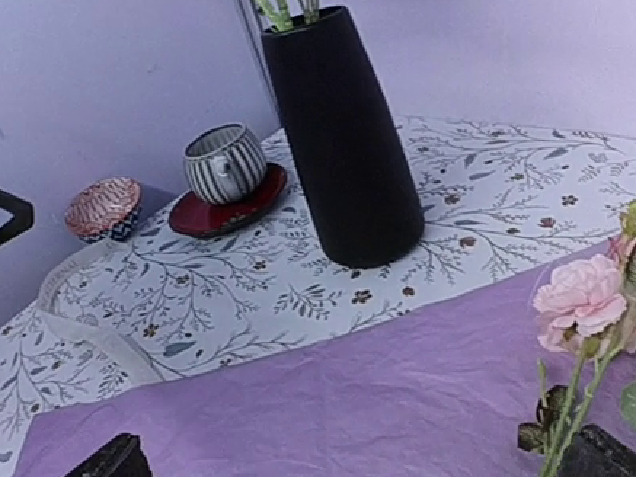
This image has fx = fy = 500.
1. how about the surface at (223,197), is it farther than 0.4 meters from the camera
yes
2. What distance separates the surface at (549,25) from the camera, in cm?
approximately 46.1 centimeters
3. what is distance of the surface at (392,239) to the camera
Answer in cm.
approximately 41.2 centimeters
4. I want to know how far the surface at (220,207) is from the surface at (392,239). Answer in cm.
approximately 25.7 centimeters
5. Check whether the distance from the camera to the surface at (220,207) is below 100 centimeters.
yes
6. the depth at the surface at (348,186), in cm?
approximately 38.7 centimeters
